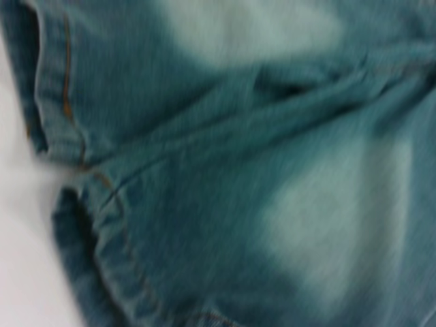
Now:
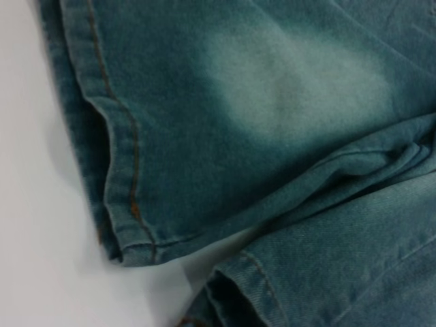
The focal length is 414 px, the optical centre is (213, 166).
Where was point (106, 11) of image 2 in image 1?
out of view
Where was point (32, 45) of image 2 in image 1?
out of view
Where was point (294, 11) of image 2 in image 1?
out of view
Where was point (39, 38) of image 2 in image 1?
out of view
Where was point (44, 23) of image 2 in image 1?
out of view
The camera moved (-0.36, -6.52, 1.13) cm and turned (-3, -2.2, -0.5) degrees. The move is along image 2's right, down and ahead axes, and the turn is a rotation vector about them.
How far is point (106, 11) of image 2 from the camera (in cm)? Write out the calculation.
Same point in image 1: out of view, so can't triangulate
Estimated depth: about 24.6 cm
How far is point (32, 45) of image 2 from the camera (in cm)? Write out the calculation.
Same point in image 1: out of view, so can't triangulate
Estimated depth: about 22.0 cm
